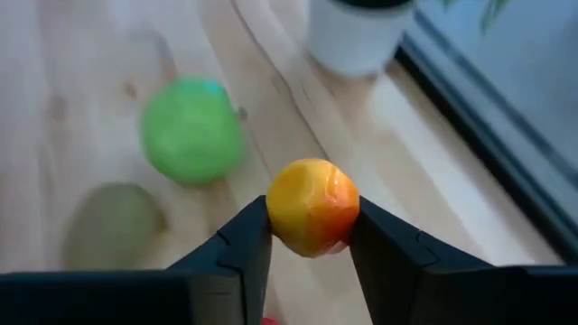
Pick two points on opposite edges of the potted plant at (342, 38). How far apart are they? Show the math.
Physical size ≈ 8.7 cm
Opposite edges: (308, 38), (400, 38)
Apparent size = 400 - 308 = 92 px
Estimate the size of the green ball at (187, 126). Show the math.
Physical size ≈ 7.5 cm
Opposite edges: (174, 82), (205, 181)
Apparent size = √((205 - 174)² + (181 - 82)²) = 104 px
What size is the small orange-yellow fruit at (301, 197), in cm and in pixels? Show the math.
Physical size ≈ 2.9 cm
Opposite edges: (276, 177), (347, 235)
Apparent size = √((347 - 276)² + (235 - 177)²) = 92 px
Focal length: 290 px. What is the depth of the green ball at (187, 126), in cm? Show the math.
Distance = focal length · physical size / apparent size = 290 · 7.5 / 104 = 20.9 cm
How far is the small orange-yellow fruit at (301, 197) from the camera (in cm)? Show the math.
Distance = focal length · physical size / apparent size = 290 · 2.9 / 92 = 9.1 cm
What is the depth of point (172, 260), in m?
0.22
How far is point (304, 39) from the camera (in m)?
0.34
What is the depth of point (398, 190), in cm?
25.3
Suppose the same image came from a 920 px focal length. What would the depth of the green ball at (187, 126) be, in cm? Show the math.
Distance = focal length · physical size / apparent size = 920 · 7.5 / 104 = 66.3 cm
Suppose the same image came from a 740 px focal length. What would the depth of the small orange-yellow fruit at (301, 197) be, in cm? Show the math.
Distance = focal length · physical size / apparent size = 740 · 2.9 / 92 = 23.3 cm
